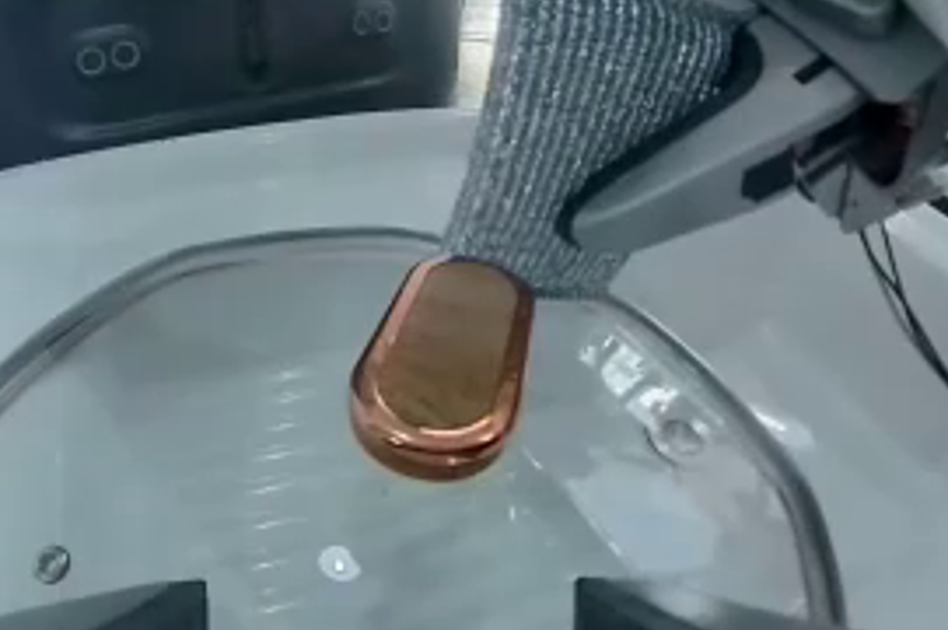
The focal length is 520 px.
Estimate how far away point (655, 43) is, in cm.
14.4
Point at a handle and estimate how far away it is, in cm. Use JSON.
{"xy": [439, 365], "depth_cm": 11.9}
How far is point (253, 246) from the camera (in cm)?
26.1
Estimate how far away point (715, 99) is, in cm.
15.1
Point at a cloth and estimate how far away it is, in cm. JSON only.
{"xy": [575, 106], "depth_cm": 15.5}
